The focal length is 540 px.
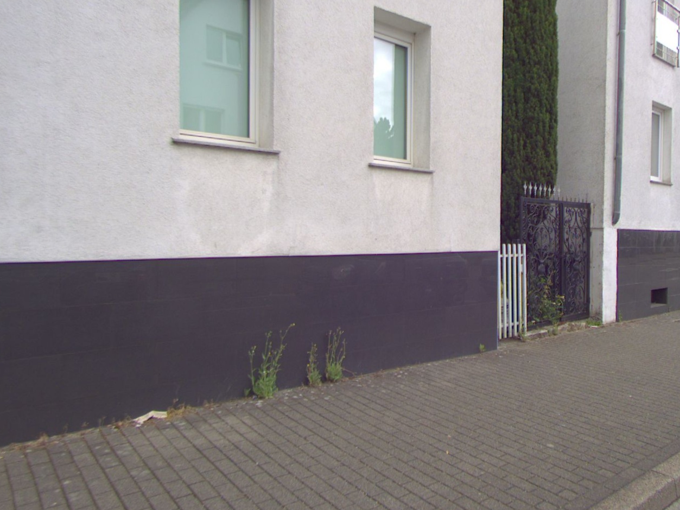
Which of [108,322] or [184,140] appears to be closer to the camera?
[108,322]

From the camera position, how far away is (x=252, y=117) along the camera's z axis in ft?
15.3

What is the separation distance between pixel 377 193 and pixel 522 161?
10.6 feet

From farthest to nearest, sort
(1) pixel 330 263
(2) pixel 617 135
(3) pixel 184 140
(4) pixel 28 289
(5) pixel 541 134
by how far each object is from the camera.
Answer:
(2) pixel 617 135 → (5) pixel 541 134 → (1) pixel 330 263 → (3) pixel 184 140 → (4) pixel 28 289

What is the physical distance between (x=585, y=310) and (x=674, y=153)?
3769 millimetres

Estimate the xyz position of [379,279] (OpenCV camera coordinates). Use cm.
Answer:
(39, 23, 526)

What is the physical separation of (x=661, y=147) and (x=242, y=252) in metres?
8.65

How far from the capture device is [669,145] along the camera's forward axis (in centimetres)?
942

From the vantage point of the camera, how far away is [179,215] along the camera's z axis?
418cm

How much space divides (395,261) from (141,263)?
2.37 metres

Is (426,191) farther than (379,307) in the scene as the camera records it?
Yes

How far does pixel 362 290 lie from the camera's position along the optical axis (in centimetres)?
514

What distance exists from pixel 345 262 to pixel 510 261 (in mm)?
2766

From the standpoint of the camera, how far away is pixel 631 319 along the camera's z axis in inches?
329

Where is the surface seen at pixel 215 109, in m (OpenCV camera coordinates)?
(-1.02, -1.17, 4.61)

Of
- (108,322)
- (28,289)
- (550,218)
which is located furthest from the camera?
(550,218)

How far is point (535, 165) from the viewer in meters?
7.47

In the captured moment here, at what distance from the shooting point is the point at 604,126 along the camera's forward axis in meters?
7.97

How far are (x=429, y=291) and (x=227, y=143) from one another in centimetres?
254

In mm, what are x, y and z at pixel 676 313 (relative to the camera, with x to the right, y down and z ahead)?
(5971, 1019, 8968)

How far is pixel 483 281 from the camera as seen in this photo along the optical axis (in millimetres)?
6145

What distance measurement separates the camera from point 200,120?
4561 millimetres

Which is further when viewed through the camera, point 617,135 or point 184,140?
point 617,135
